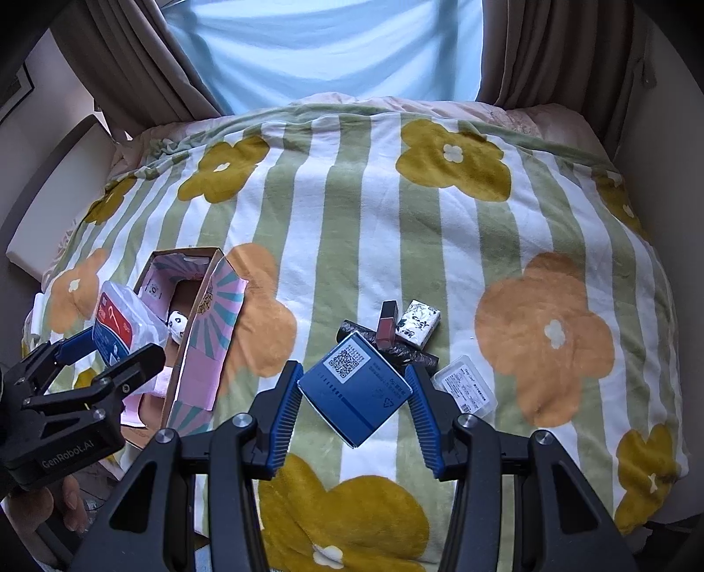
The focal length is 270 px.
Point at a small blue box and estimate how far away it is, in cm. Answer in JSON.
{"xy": [357, 390], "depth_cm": 10.5}
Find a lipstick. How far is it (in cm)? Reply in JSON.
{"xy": [387, 324], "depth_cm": 36.3}
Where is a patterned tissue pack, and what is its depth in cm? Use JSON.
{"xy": [418, 321], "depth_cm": 37.2}
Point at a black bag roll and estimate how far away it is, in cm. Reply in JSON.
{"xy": [409, 352], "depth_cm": 35.6}
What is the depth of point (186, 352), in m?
0.30
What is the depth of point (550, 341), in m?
0.33
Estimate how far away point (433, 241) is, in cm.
43.0
